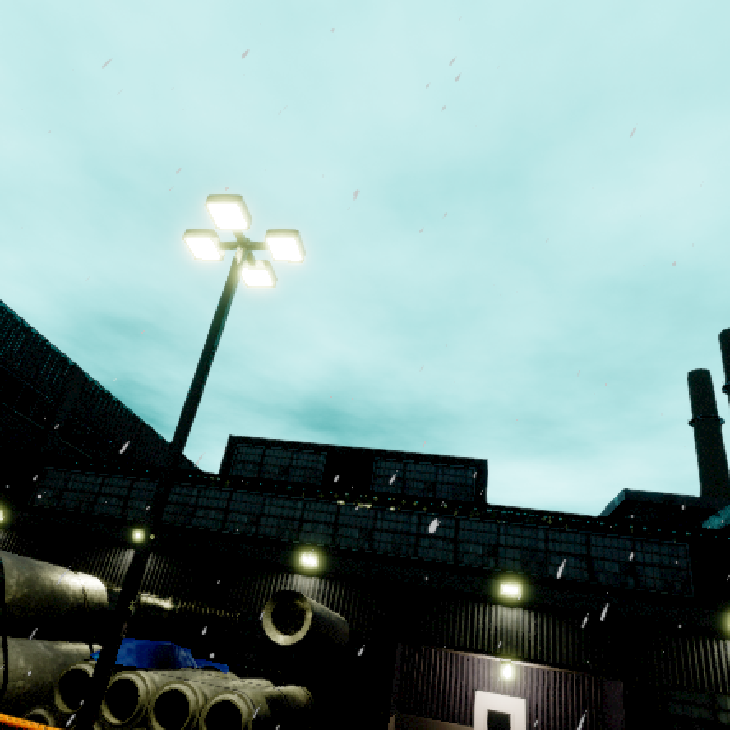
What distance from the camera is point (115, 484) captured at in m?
18.9

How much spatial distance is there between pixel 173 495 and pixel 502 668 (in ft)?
40.3

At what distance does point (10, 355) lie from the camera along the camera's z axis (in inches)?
1013

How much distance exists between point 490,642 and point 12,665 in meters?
11.8

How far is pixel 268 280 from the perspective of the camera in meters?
11.6

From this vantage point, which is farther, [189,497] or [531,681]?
[189,497]

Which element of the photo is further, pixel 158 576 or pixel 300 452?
pixel 300 452

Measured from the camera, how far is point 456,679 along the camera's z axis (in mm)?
15930

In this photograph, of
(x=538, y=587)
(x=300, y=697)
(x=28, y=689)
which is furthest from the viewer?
(x=538, y=587)

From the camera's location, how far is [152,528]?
788cm

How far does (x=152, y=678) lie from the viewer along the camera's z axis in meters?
10.4

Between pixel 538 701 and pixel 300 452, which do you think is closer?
pixel 538 701

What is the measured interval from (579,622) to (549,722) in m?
3.35

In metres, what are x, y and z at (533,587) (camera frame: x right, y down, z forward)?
(4.91, 6.59, 15.23)

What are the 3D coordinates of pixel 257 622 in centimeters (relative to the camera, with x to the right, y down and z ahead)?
(-336, 803, 1579)

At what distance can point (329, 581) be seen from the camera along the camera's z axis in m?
16.0

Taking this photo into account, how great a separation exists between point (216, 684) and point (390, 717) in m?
5.83

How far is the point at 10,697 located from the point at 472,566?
11.9 m

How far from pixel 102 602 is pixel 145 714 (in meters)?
5.86

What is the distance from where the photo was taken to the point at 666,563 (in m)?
15.3

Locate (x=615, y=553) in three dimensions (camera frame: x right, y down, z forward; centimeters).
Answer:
(742, 567, 1558)

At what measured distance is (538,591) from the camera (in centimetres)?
1517

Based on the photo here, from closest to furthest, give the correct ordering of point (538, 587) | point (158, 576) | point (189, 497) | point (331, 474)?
point (538, 587)
point (158, 576)
point (189, 497)
point (331, 474)
